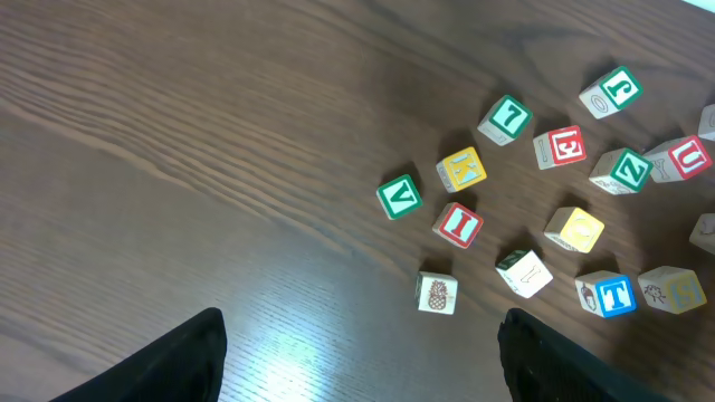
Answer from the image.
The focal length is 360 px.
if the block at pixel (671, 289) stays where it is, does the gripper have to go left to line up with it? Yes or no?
No
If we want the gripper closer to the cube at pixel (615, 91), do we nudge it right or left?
Right
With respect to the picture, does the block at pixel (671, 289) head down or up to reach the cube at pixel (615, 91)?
Up
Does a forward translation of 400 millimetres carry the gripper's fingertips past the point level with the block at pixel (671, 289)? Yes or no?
Yes
